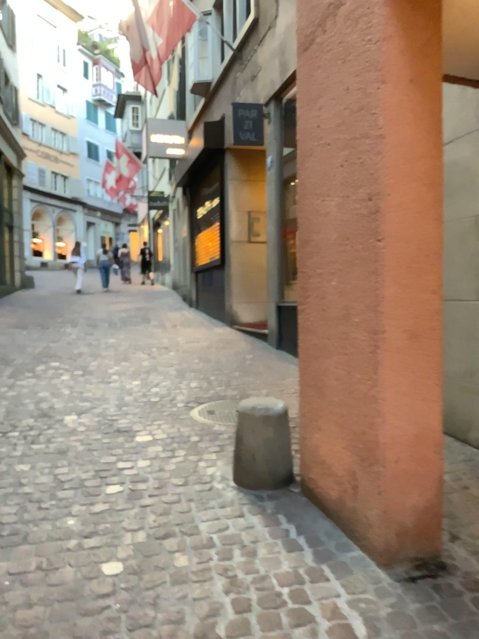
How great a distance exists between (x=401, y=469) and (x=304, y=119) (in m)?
1.60

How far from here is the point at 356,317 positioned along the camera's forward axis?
216 centimetres

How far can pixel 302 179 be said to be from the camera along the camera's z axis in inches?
102

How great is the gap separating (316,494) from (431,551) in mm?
553

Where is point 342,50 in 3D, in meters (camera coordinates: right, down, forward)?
(0.44, -1.11, 2.26)

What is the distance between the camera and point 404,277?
2057 mm

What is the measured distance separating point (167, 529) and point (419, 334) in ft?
4.49

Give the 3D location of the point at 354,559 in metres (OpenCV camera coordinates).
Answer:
(0.45, 0.97, 2.10)

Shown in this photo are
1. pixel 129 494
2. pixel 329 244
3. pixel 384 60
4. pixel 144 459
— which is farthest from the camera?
pixel 144 459

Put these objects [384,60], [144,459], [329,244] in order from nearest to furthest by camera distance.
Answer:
1. [384,60]
2. [329,244]
3. [144,459]

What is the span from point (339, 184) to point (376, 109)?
382mm

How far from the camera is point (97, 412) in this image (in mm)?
4137

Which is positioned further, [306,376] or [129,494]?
[129,494]

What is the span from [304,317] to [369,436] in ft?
2.11

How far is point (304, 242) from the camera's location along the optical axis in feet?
8.39

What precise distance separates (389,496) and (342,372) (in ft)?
1.76

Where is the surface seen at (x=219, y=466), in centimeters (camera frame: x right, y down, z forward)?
(-11, 87, 305)

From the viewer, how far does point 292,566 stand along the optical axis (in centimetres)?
206

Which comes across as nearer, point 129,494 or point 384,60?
point 384,60

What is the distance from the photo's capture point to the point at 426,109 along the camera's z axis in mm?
2029

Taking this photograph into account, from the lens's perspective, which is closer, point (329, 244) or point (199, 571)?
point (199, 571)

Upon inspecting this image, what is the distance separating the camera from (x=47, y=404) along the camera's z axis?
4.34 metres

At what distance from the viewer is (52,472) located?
3025 millimetres
